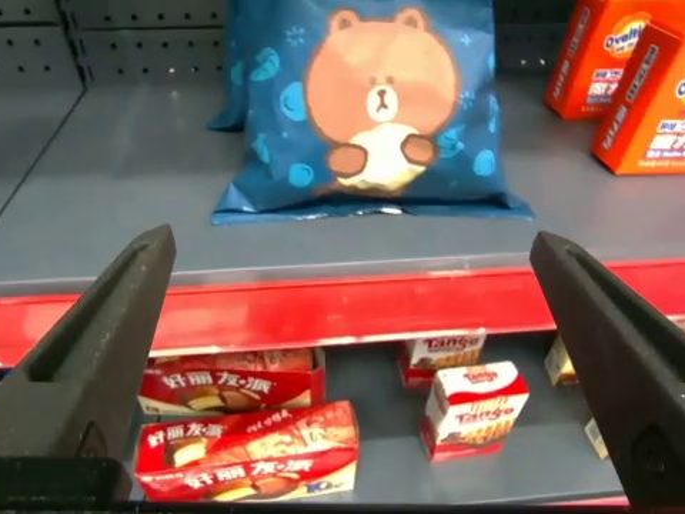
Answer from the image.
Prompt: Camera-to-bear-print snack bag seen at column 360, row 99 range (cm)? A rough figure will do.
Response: 26

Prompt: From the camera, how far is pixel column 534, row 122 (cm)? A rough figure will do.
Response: 43

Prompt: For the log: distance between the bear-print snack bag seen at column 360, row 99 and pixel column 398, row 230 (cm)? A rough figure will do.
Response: 9

